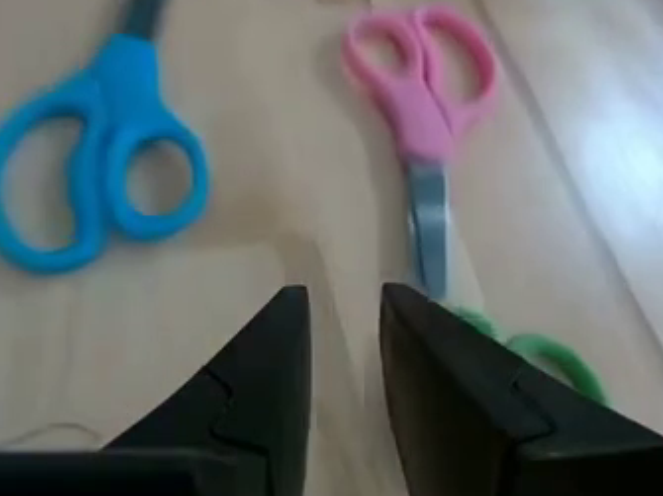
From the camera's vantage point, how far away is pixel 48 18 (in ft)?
0.629

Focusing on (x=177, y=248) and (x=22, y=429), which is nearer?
(x=22, y=429)

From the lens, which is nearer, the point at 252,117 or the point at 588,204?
the point at 252,117

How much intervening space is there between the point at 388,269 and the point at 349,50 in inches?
3.15

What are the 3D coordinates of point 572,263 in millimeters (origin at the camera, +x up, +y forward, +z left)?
(-5, 214, -79)

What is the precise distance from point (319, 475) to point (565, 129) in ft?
0.511

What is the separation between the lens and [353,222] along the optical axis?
0.197 meters

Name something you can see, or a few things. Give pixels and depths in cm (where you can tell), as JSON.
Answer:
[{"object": "pink scissors", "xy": [416, 83], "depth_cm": 22.0}, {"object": "blue scissors", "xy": [95, 159], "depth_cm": 17.6}, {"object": "green scissors", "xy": [574, 368]}]

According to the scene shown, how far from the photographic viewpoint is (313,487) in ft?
0.525

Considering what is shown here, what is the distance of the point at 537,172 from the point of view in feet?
0.748

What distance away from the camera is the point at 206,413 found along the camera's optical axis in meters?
0.064

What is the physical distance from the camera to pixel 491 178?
22.1 cm

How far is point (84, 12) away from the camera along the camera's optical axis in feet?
0.646

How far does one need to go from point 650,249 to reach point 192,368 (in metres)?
0.160

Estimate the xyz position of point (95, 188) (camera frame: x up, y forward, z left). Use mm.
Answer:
(16, 172, 65)

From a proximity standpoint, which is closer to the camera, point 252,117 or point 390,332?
point 390,332

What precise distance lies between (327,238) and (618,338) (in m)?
0.097

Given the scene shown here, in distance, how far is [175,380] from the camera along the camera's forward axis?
0.530 ft
